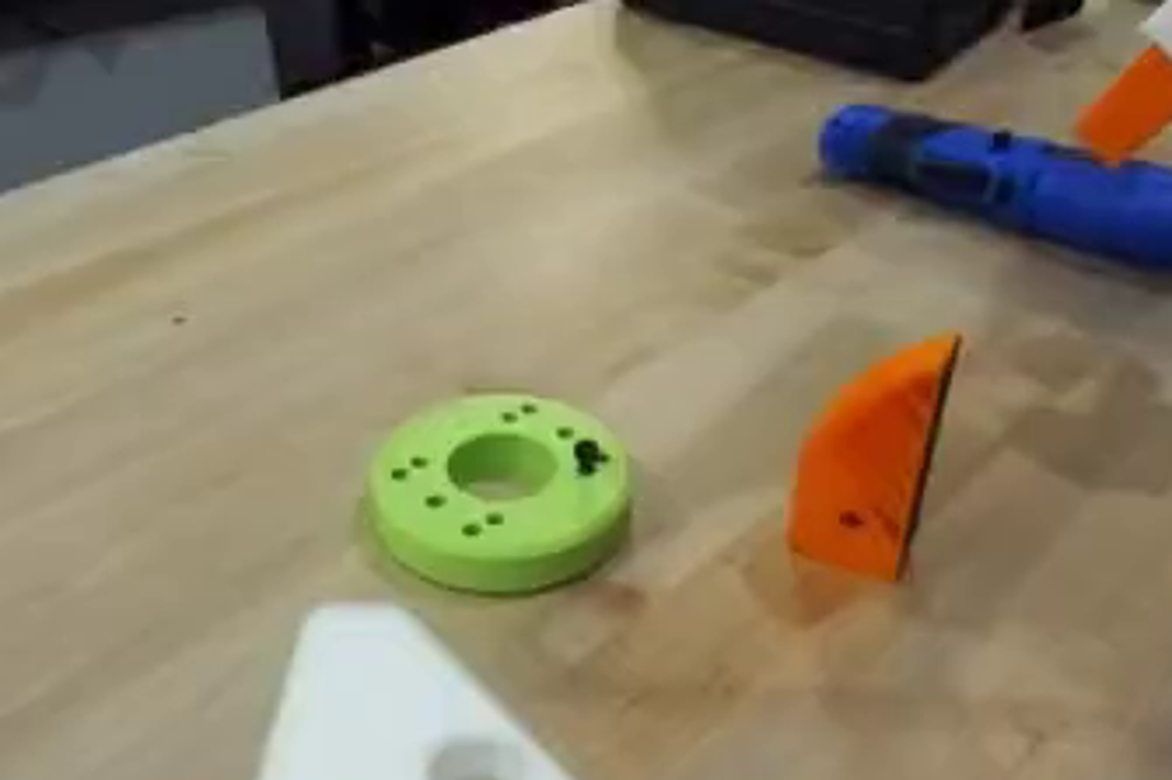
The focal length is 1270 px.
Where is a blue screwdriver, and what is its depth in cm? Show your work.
Pixel: (1030, 176)
Edge pixels: (1021, 237), (1042, 141)
Apparent size = √((1042 − 1021)² + (237 − 141)²) = 98 px
Physical size ≈ 4.6 cm
Distance = focal length × physical size / apparent size = 1270 × 4.6 / 98 = 59.6 cm
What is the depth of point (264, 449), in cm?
46.7
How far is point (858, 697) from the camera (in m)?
0.385
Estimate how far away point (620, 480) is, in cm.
43.0
